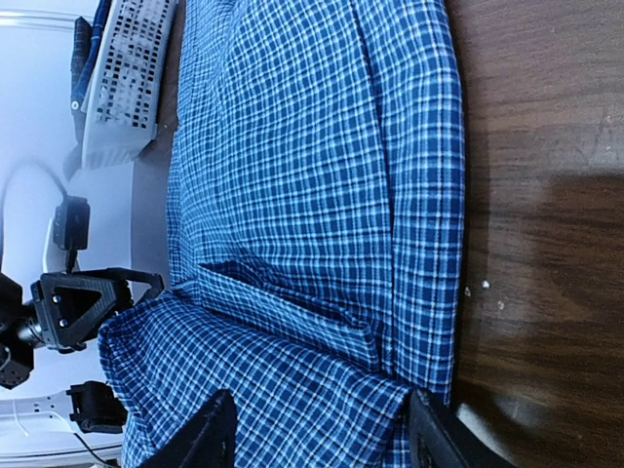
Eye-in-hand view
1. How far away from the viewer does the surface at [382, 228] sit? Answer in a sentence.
The camera is separated from the surface at [382, 228] by 0.112 m.
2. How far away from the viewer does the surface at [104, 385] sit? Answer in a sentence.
The camera is separated from the surface at [104, 385] by 0.450 m.
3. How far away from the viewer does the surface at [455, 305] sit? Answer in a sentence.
The camera is separated from the surface at [455, 305] by 0.090 m.
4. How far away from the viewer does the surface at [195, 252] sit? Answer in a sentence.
The camera is separated from the surface at [195, 252] by 0.225 m.
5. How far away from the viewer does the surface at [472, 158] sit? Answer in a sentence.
The camera is separated from the surface at [472, 158] by 0.093 m.
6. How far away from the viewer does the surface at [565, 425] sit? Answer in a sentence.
The camera is separated from the surface at [565, 425] by 0.065 m.
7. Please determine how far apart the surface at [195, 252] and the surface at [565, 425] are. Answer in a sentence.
The 3D distance between the surface at [195, 252] and the surface at [565, 425] comes to 0.229 m.
